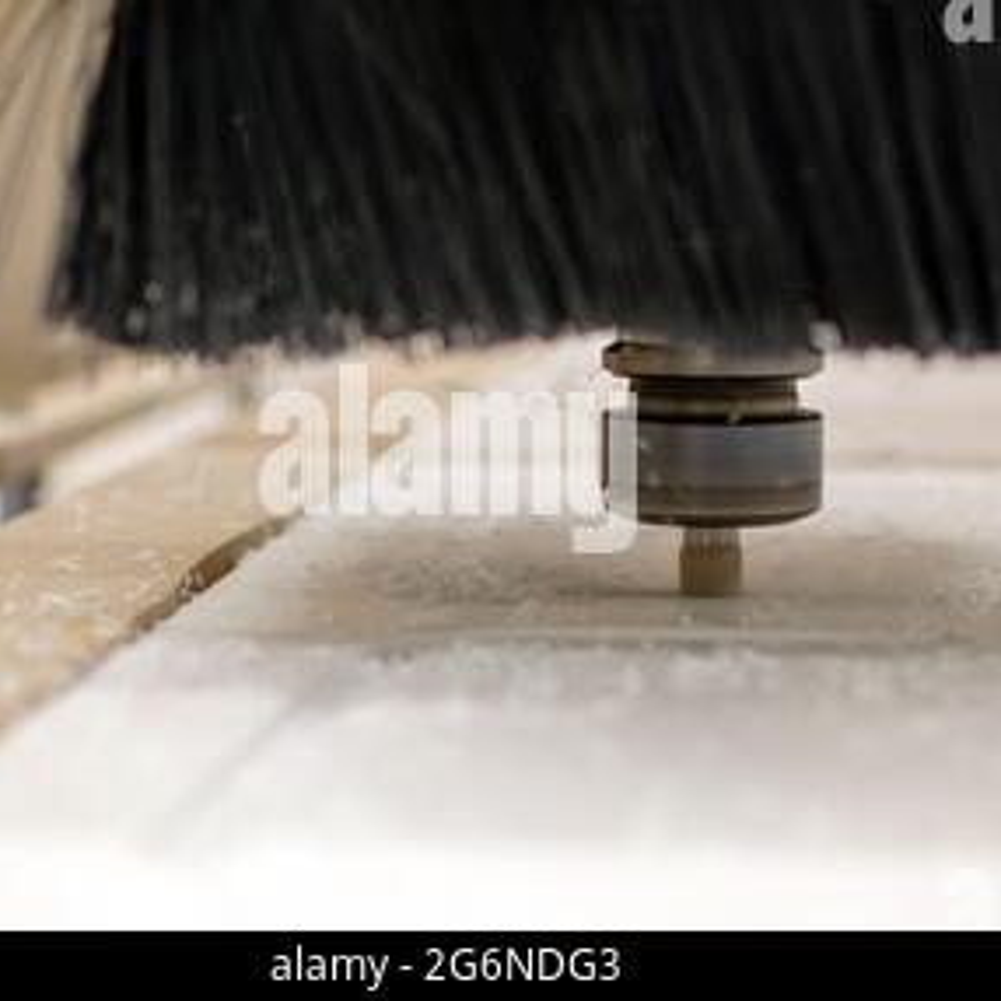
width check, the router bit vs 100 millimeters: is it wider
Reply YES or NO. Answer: NO
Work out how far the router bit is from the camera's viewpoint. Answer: approx. 679 millimeters
